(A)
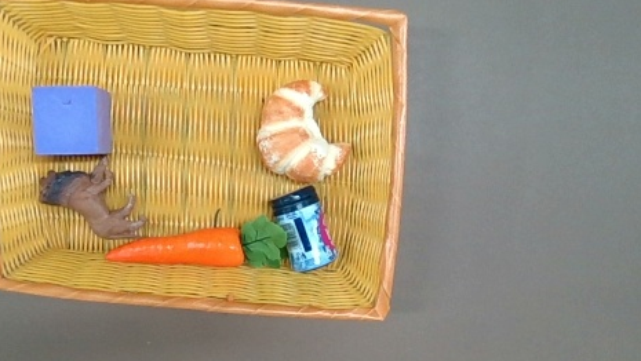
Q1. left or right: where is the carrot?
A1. Left.

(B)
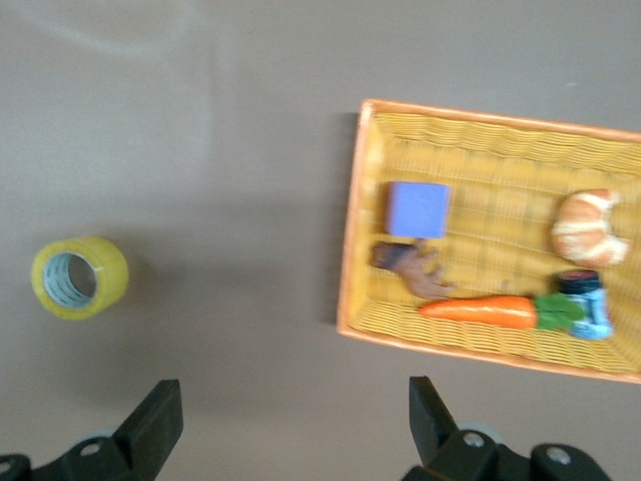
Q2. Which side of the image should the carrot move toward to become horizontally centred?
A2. Left.

